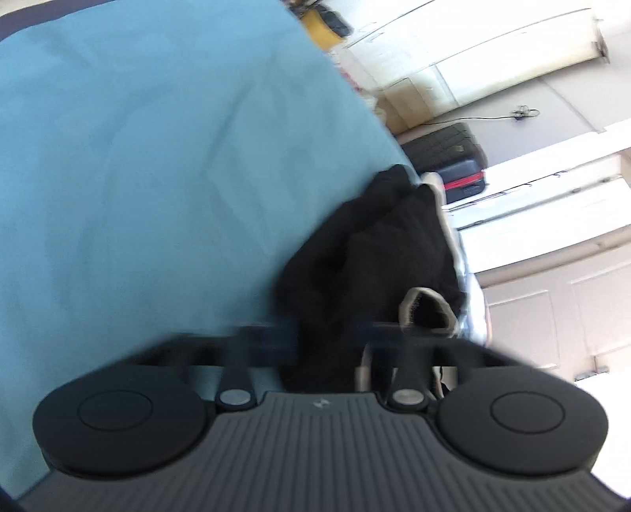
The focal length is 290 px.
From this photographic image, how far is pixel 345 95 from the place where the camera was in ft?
1.091

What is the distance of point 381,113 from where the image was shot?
158.9 cm

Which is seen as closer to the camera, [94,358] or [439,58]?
[94,358]

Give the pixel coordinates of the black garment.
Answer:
(375, 244)

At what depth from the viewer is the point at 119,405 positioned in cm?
5.0

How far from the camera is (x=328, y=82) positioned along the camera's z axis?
12.13 inches

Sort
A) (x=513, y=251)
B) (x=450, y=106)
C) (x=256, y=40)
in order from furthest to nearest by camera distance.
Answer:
(x=513, y=251) > (x=450, y=106) > (x=256, y=40)

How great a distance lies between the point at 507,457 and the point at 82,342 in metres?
0.136

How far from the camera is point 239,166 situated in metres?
0.170

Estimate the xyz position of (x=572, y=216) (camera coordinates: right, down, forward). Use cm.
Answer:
(228.2, -29.4, 193.6)

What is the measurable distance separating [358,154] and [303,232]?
0.488 ft

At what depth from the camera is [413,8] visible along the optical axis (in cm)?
108.5

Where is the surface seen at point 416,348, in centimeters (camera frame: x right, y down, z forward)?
(2.9, 3.0, 8.1)

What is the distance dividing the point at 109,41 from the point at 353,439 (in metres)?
0.213

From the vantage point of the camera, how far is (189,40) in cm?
15.5

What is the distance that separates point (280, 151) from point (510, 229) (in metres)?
2.838

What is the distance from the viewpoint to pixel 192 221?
137mm

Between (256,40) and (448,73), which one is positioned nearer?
(256,40)

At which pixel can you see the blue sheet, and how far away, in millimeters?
(138,177), 117 millimeters
